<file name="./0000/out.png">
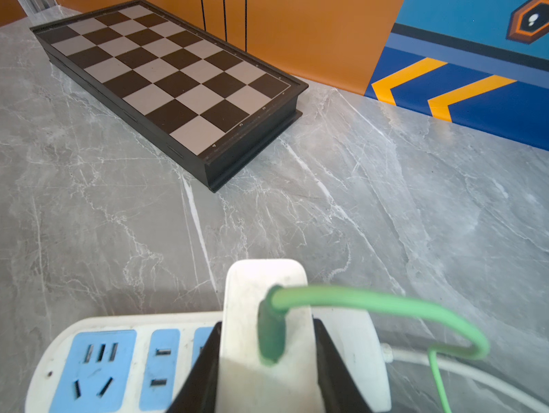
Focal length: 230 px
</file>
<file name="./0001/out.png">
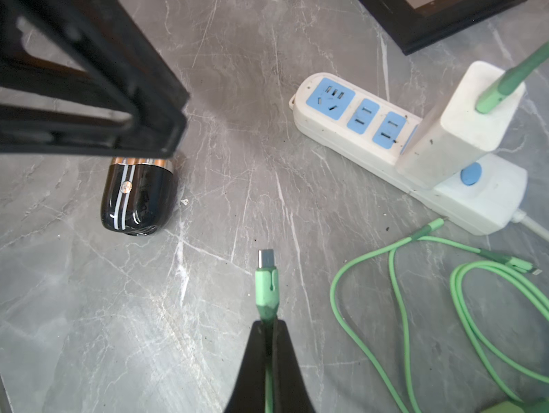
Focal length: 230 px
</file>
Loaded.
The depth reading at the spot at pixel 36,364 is nineteen centimetres.
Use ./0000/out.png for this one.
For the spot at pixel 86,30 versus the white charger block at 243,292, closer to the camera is the white charger block at 243,292.
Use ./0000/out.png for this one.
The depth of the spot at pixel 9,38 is thirty-three centimetres.
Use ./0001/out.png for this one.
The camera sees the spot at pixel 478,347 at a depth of seventeen centimetres.
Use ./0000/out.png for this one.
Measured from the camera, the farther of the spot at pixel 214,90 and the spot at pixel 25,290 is the spot at pixel 214,90.
